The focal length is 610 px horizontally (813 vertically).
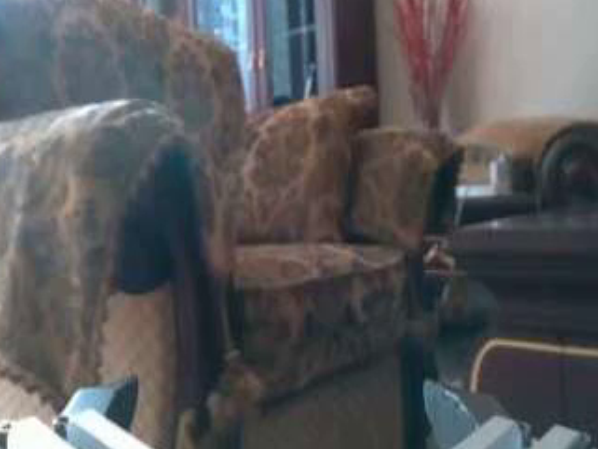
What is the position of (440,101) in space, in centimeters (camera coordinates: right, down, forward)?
(63.7, -42.4, 279.7)

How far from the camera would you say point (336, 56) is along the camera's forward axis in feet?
9.243

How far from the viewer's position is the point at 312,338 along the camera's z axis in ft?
3.633

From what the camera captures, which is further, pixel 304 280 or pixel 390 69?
pixel 390 69

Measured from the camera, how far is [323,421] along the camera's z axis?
123.0 centimetres

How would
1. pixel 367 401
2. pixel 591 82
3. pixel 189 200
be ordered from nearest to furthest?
pixel 189 200
pixel 367 401
pixel 591 82

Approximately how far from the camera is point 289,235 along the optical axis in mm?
1492

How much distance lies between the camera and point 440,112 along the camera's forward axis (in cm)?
280.0

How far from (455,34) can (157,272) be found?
87.11 inches

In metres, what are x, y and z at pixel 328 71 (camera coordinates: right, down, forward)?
(0.133, -0.539, 2.830)

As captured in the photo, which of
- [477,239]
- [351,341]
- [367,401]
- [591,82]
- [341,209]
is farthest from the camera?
[591,82]

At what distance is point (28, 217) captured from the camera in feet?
2.678

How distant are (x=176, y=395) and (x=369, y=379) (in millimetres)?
578

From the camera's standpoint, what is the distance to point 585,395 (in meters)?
0.703

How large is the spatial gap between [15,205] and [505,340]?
2.215 ft

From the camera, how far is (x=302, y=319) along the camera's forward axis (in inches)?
42.73

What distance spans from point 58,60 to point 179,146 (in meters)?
0.698

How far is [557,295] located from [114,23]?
122.2cm

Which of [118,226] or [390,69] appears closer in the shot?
[118,226]

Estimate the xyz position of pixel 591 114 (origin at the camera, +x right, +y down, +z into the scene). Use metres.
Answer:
(1.151, -0.330, 2.474)

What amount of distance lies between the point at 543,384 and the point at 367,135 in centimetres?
93.4

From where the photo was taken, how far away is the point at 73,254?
2.558ft

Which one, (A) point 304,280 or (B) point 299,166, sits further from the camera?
(B) point 299,166
